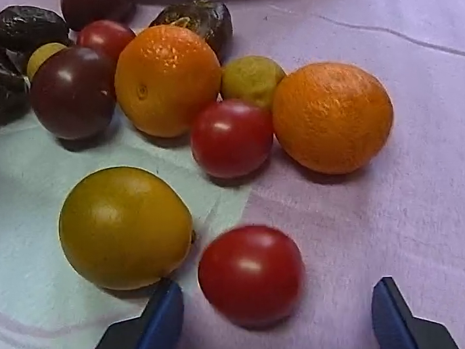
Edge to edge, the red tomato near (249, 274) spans 29 mm.
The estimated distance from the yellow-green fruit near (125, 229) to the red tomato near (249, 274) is 36 mm.
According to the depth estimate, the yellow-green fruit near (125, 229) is 103 mm from the camera.
